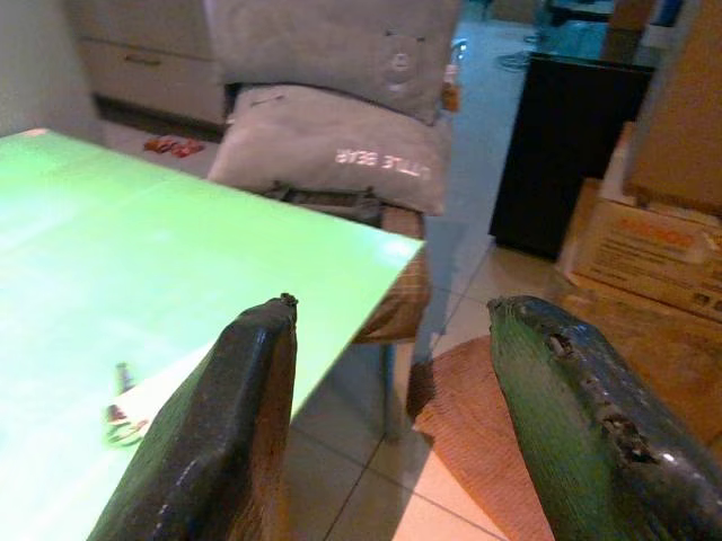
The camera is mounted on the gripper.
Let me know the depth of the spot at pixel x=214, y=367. Roughly 6.9 centimetres.
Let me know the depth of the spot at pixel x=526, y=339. Roughly 8.2 centimetres.
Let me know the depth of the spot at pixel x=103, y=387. Roughly 29.8 centimetres.
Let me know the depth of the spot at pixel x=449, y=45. Roughly 74.7 centimetres.
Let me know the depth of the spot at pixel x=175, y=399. Roughly 6.7 centimetres.
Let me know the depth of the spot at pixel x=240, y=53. Roughly 80.1 centimetres.
